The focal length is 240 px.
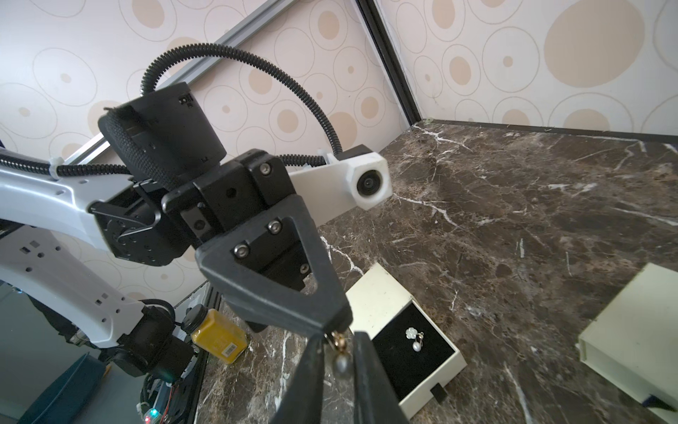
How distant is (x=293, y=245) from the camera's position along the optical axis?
146mm

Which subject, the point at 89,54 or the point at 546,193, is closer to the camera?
the point at 546,193

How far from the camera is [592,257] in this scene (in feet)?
0.755

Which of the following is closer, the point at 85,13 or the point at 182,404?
the point at 182,404

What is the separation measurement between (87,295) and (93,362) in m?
0.546

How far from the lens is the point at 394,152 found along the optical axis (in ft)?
2.084

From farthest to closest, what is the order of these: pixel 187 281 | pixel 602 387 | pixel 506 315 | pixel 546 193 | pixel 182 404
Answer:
pixel 187 281 → pixel 182 404 → pixel 546 193 → pixel 506 315 → pixel 602 387

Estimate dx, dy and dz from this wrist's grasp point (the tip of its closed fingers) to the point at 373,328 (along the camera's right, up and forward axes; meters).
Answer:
(0.039, -0.073, 0.172)

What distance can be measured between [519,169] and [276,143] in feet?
1.840

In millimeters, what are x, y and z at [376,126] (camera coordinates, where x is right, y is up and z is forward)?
(119, 244, 738)

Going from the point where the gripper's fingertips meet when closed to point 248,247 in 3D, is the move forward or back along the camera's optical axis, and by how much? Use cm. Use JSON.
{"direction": "forward", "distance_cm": 3.5}

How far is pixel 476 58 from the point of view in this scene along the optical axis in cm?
46.0

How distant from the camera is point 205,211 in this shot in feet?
0.451

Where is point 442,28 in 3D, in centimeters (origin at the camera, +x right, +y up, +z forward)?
(21.5, 34.9, 48.6)

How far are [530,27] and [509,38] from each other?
0.035 meters

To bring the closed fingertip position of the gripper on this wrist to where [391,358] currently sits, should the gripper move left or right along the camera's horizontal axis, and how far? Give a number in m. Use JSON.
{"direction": "right", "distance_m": 0.055}

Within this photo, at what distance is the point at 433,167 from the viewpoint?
484 millimetres

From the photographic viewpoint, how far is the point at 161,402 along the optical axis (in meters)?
0.424

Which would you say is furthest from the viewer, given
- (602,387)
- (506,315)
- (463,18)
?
(463,18)

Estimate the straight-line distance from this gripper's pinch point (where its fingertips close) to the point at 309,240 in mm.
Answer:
51

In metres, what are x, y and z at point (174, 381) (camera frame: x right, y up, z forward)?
(-0.305, -0.297, 0.442)

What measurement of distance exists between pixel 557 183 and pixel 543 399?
0.792 ft

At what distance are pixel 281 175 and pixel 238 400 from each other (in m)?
0.367

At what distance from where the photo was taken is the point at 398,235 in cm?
40.2

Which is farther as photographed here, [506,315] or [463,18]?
[463,18]

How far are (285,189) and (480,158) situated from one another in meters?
0.401

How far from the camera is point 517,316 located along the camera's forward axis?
23.1 cm
